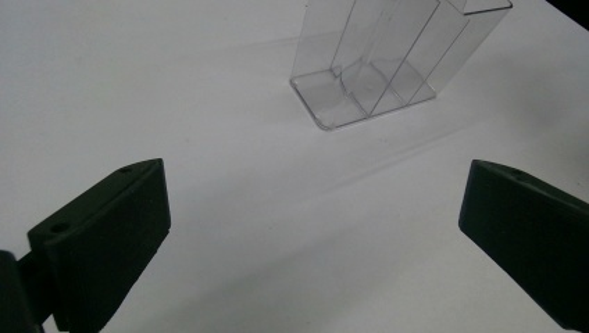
What's the camera depth reading for point column 234, row 157? Tell me briefly.
=> Looks like 7.6 inches.
What's the distance to point column 546, row 181 from the camera position? Answer in a sentence.
=> It's roughly 9.5 inches from the lens.
Q: distance between point column 234, row 157 and point column 259, row 169? Answer in a sentence.
=> I'd say 0.7 inches.
Find the distance between the box located at column 389, row 63 and the camera. Answer in a sentence.
=> The camera is 7.2 inches from the box located at column 389, row 63.
